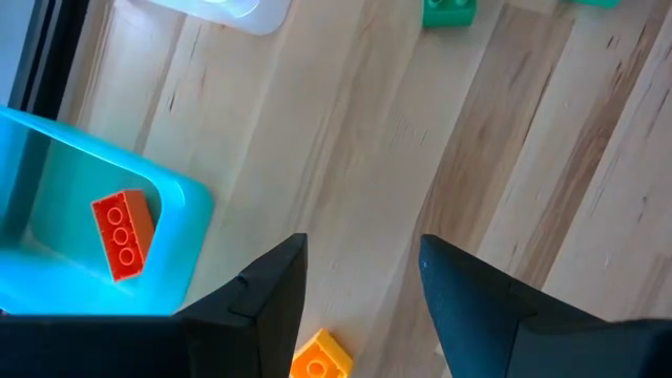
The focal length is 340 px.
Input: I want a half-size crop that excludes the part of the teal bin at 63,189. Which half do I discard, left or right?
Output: Left.
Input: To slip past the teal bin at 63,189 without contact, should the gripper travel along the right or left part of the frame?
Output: Right.
